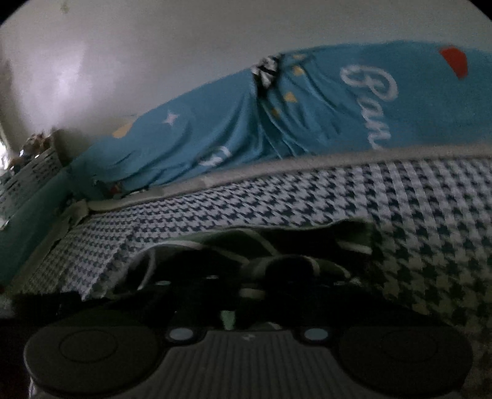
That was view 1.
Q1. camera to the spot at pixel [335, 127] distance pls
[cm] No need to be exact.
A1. About 30 cm

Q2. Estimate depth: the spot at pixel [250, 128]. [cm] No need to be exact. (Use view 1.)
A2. About 34 cm

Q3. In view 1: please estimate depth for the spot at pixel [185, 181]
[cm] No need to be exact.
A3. About 43 cm

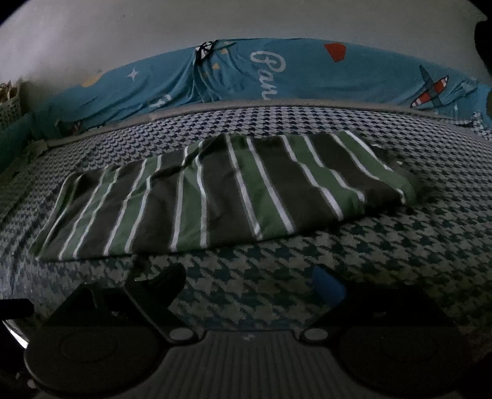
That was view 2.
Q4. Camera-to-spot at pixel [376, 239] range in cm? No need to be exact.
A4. About 19 cm

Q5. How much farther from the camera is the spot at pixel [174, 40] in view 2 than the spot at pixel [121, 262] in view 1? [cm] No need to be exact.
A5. 16 cm

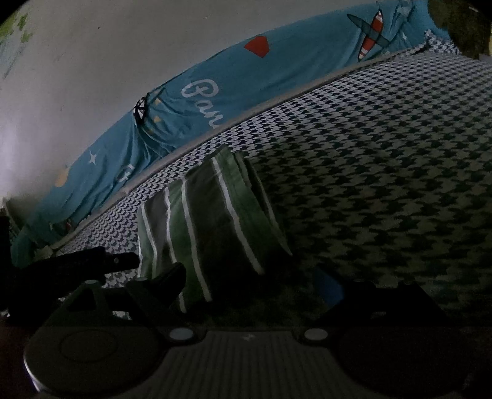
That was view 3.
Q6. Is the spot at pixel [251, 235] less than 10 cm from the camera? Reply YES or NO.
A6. NO

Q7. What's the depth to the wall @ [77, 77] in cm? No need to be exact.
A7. About 45 cm

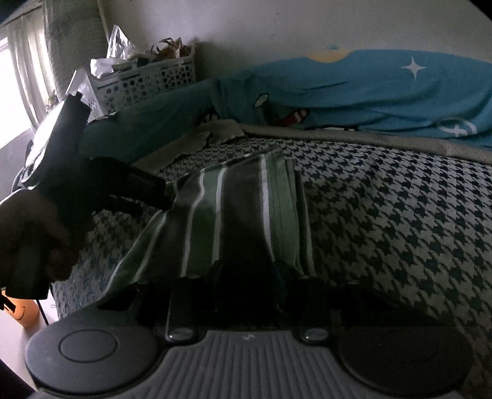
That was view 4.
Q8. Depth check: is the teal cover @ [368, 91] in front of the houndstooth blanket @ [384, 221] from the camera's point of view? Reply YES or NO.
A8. NO

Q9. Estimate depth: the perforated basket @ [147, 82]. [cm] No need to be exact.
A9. About 53 cm

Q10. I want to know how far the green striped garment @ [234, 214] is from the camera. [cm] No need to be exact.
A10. About 21 cm

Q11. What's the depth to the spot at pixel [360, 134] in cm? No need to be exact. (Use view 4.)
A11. About 35 cm

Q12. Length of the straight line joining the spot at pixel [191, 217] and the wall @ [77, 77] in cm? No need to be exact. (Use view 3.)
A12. About 64 cm

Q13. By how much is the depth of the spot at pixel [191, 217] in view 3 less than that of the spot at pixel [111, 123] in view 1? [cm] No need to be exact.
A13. 30 cm

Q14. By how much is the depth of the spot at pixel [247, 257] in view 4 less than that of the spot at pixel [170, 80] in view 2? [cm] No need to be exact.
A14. 32 cm

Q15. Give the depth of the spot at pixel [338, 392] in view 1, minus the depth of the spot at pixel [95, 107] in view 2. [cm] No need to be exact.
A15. -48 cm

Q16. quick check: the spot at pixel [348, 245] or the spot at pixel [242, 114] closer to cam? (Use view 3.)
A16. The spot at pixel [348, 245]

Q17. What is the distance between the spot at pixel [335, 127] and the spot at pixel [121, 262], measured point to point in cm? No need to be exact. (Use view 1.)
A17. About 38 cm

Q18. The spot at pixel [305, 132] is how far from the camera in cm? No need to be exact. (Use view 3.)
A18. About 32 cm

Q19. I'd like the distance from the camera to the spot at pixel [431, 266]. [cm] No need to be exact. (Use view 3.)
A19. About 12 cm

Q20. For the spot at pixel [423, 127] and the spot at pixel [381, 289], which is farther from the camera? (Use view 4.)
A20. The spot at pixel [423, 127]

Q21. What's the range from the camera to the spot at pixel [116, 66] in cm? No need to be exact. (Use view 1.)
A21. About 43 cm

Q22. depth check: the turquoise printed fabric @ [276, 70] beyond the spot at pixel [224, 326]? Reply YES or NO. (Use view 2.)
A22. YES

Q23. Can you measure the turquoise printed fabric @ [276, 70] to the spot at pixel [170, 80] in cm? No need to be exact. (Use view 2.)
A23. About 26 cm

